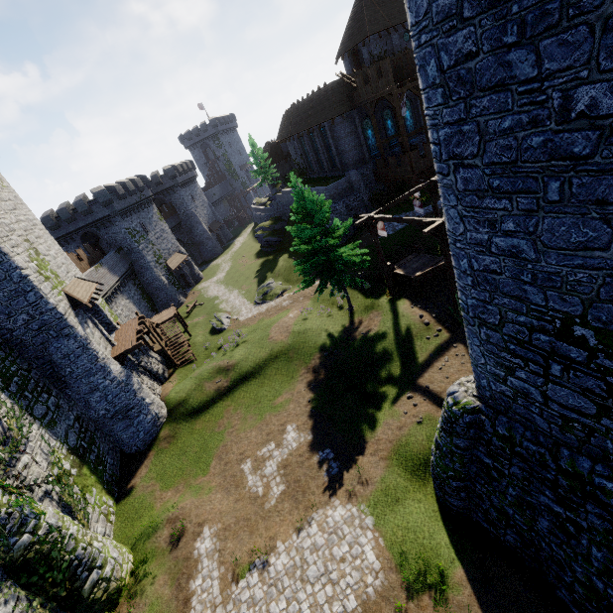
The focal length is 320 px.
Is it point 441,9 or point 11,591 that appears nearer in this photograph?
point 441,9

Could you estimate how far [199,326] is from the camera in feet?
119

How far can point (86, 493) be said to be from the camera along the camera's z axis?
16.8 meters

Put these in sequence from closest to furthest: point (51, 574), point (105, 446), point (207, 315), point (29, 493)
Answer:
point (51, 574), point (29, 493), point (105, 446), point (207, 315)

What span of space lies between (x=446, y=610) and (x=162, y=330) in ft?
99.4

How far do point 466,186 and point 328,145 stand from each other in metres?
36.9

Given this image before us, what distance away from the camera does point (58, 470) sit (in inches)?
622

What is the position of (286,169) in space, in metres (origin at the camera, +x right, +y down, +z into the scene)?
(-3.68, -24.88, 57.11)

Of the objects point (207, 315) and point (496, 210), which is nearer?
point (496, 210)

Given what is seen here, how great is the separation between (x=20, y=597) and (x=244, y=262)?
43.9m

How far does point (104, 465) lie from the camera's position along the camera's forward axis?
19.6m

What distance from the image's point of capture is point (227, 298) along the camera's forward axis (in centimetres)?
4090

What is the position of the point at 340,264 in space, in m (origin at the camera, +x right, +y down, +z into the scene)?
(2.34, -2.91, 21.68)

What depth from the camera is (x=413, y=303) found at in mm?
22842

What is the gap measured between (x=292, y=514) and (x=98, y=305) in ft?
69.5

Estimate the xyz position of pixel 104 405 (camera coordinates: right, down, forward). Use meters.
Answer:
(-12.77, 6.22, 20.22)

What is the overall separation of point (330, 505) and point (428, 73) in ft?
48.8

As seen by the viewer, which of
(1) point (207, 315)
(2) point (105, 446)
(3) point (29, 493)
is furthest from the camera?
(1) point (207, 315)

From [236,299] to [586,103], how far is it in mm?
37693

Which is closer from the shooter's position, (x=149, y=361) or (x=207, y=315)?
(x=149, y=361)

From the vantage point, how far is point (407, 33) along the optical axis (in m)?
38.0

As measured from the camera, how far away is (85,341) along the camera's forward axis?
19.7 metres

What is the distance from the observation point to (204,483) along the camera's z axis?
17511 mm
